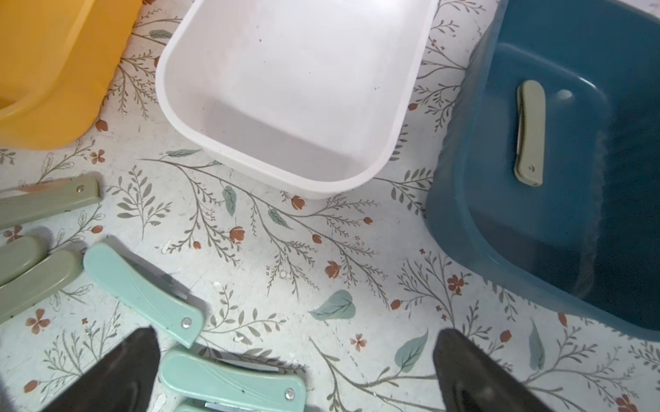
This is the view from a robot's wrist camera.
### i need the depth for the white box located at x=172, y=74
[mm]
approximately 182 millimeters

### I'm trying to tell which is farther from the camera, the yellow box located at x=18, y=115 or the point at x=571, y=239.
the point at x=571, y=239

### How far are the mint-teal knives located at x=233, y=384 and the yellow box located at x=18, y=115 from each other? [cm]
approximately 21.1 centimeters

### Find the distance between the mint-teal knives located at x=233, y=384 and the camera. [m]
approximately 0.198 meters

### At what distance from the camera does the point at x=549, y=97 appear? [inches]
approximately 12.0 inches

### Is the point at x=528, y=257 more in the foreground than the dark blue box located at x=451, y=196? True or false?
false

